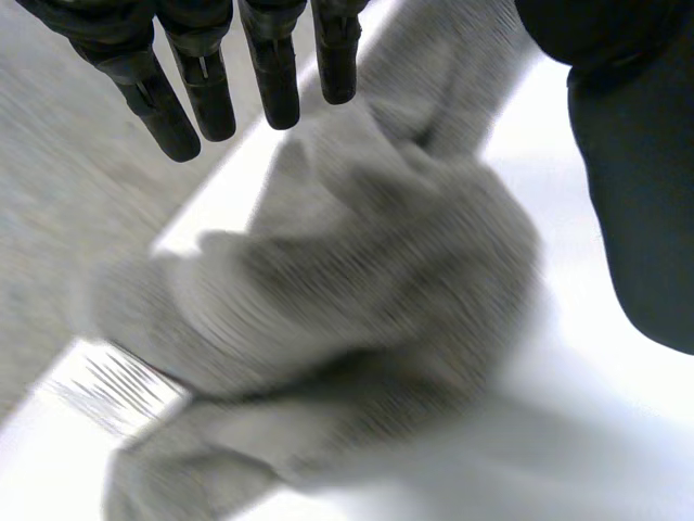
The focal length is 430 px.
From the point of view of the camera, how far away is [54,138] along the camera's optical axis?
624 millimetres

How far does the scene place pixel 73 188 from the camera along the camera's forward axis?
64.2cm

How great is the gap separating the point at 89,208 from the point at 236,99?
337mm

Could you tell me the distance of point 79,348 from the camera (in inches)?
23.96

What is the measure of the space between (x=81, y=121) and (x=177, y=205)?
18.8cm

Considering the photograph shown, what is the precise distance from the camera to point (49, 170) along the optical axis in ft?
2.038

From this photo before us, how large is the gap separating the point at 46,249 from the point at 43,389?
200mm

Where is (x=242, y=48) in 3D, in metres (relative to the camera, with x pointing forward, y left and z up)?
(0.816, 0.204, 0.416)

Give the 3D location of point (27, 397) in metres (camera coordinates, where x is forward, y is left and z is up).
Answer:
(0.598, 0.455, -0.190)

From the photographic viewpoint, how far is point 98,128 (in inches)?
26.01

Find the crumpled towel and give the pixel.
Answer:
(358, 294)

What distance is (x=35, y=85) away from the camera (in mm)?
607

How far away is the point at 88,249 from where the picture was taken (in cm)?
65.9

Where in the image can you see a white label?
(114,384)

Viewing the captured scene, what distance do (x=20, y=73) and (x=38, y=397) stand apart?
452mm

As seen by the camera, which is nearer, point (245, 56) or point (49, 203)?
point (49, 203)

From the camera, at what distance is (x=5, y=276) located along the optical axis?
593 millimetres

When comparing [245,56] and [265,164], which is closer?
[265,164]
